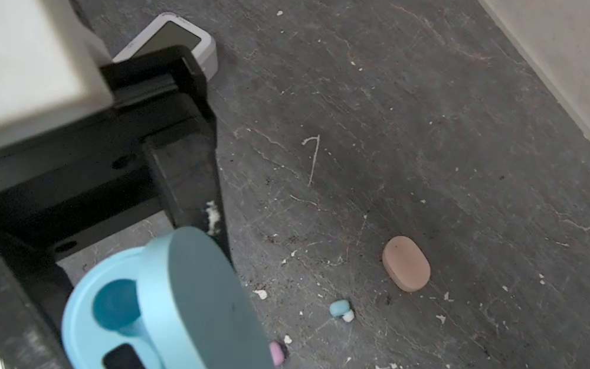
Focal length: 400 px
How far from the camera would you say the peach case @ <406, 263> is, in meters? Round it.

0.42 meters

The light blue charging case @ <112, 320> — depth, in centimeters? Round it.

13 centimeters

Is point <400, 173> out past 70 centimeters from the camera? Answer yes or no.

no

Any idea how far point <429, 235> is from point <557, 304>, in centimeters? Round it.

17 centimeters

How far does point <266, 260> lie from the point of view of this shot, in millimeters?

448 millimeters

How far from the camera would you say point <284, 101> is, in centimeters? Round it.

54 centimeters

